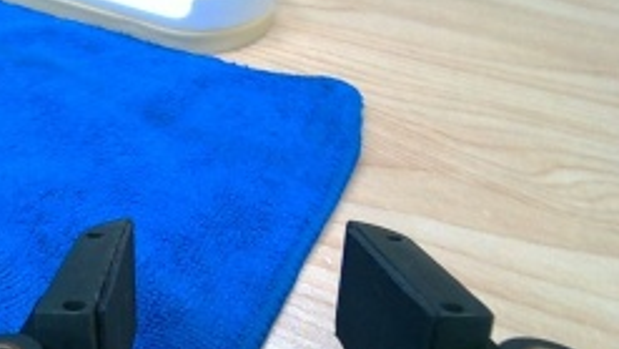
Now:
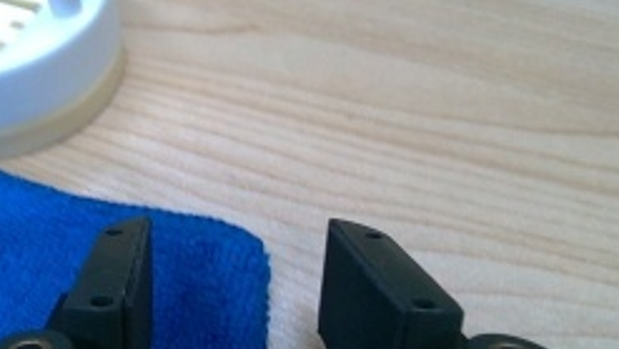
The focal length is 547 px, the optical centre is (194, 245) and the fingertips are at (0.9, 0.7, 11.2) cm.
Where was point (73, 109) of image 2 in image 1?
[250, 27]
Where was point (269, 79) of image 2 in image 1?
[362, 32]
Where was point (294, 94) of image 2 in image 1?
[377, 39]
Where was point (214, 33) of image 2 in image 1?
[327, 9]
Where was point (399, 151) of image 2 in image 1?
[443, 69]
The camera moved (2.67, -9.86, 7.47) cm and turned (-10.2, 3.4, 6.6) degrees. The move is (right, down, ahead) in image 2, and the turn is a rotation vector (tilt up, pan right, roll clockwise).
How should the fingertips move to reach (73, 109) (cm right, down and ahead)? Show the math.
Same point in image 1: (250, 27)
Lens distortion: small
With the camera's turn undone = (250, 27) rotated by (10.2, -3.4, -6.6) degrees = (187, -98)
Disparity in y = -98 - 109 = -207 px
Pixels from centre = -98 - 245 = -343 px
Depth = (focal length · move down - pixels from centre · move ahead) / disparity = (547 · (-9.86) - (-343) · 7.47) / (-207) = (-5393.42 - (-2562.21)) / (-207) = -2831.21 / (-207) = 13.7 cm
Right of the camera = (x - centre x) · depth / focal length = (73 - 194) · 13.7 / 547 = -3.0 cm
Down from the camera = (y - centre y) · depth / focal length = (109 - 245) · 13.7 / 547 = -3.4 cm
From the fingertips = (right, down, depth) - fingertips = (-3.0, -3.4, 13.7) - (0.9, 0.7, 11.2) = (-3.9, -4.1, 2.5) cm
Between the fingers? no
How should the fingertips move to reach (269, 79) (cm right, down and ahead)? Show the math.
Same point in image 1: (362, 32)
Lens distortion: small
With the camera's turn undone = (362, 32) rotated by (10.2, -3.4, -6.6) degrees = (308, -103)
Disparity in y = -103 - 79 = -182 px
Pixels from centre = -103 - 245 = -348 px
Depth = (focal length · move down - pixels from centre · move ahead) / disparity = (547 · (-9.86) - (-348) · 7.47) / (-182) = (-5393.42 - (-2599.56)) / (-182) = -2793.86 / (-182) = 15.4 cm
Right of the camera = (x - centre x) · depth / focal length = (269 - 194) · 15.4 / 547 = 2.1 cm
Down from the camera = (y - centre y) · depth / focal length = (79 - 245) · 15.4 / 547 = -4.7 cm
From the fingertips = (right, down, depth) - fingertips = (2.1, -4.7, 15.4) - (0.9, 0.7, 11.2) = (1.2, -5.4, 4.2) cm
Between the fingers? no
